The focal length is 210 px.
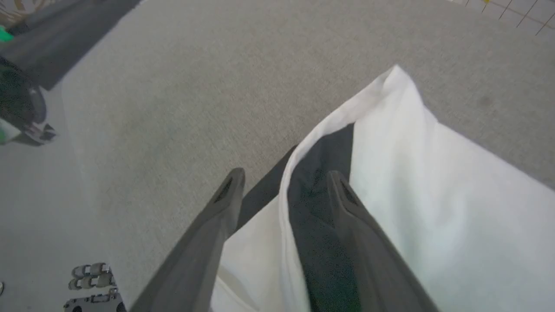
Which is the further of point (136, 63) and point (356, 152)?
point (136, 63)

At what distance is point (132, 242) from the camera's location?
19.2 cm

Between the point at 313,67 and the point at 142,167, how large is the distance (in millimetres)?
209

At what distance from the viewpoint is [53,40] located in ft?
0.433

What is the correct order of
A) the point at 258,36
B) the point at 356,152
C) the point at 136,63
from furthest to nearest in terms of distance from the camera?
the point at 136,63 → the point at 258,36 → the point at 356,152

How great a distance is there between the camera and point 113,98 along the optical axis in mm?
299

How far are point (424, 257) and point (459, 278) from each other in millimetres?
22

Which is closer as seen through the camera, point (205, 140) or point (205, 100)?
point (205, 140)

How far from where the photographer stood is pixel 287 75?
0.742ft

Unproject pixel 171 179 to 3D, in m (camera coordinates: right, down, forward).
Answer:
(-0.101, 0.024, 0.205)

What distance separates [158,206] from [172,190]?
2.1cm

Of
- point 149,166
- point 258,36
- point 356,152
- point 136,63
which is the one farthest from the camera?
point 136,63

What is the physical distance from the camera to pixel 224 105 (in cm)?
22.8

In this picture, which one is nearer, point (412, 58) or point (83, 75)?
point (412, 58)

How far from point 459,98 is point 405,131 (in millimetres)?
67

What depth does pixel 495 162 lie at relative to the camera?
5.52 inches

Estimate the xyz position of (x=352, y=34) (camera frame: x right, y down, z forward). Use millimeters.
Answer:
(84, -133, 234)

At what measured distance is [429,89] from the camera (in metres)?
0.180

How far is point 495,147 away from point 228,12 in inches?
14.21

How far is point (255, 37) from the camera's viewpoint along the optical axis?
0.891ft

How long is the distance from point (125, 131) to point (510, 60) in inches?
16.00

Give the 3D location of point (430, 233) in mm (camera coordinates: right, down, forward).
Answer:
(90, 46, 123)

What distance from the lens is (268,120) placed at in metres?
0.204
